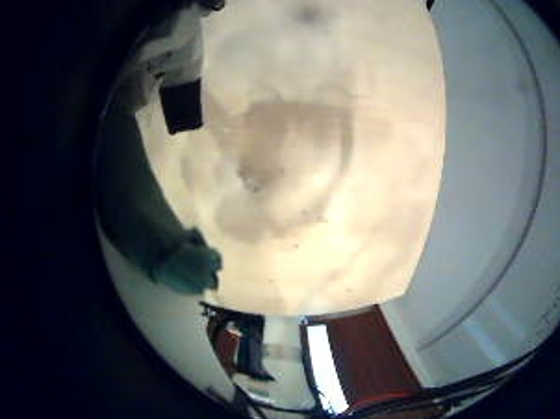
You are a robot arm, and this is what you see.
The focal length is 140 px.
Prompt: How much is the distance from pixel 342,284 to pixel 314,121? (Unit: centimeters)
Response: Estimated: 30.1 cm.

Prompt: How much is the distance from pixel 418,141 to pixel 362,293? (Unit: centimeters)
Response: Estimated: 34.1 cm.

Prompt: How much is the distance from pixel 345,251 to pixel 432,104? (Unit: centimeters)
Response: Estimated: 30.2 cm.

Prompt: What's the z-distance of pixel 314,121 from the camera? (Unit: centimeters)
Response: Roughly 15.4 cm.

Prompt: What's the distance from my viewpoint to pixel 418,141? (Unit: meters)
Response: Depth: 0.119 m.

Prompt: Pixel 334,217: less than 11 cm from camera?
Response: No

